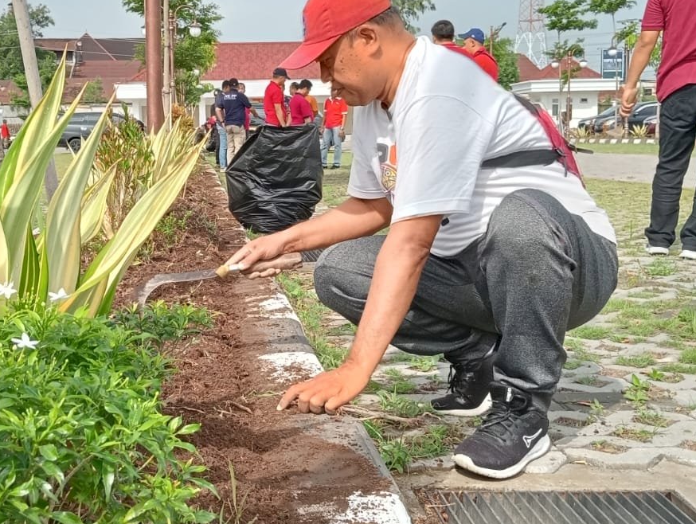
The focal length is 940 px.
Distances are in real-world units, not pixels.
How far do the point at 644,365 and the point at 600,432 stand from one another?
0.93m

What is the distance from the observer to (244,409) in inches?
110

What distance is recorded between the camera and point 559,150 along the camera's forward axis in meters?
2.96

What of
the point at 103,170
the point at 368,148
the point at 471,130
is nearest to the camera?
the point at 471,130

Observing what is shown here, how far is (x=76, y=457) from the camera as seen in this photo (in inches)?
48.5

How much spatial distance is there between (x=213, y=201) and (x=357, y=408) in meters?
6.98

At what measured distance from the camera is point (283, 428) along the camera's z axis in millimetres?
2699

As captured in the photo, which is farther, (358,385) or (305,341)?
(305,341)

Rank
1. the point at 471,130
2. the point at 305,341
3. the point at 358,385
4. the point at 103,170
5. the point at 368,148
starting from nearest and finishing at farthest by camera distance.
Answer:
the point at 358,385 → the point at 471,130 → the point at 368,148 → the point at 305,341 → the point at 103,170

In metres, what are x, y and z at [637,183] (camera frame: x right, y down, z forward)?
(4.11, -1.12, 13.85)

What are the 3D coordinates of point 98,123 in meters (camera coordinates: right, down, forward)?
(-0.82, -0.46, 3.04)

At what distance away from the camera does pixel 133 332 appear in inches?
81.4

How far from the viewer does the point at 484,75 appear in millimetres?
2678

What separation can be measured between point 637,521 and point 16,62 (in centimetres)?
6318

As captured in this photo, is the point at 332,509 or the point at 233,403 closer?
the point at 332,509

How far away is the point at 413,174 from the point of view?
2371 millimetres

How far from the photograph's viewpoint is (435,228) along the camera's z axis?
2.37m

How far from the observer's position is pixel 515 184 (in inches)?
113

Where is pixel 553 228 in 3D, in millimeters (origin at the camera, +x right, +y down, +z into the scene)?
(573, -93, 2709)

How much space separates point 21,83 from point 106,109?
54005mm

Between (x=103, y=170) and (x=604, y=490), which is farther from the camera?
(x=103, y=170)

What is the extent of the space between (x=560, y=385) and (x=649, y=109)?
1568 inches

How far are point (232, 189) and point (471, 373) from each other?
4.19m
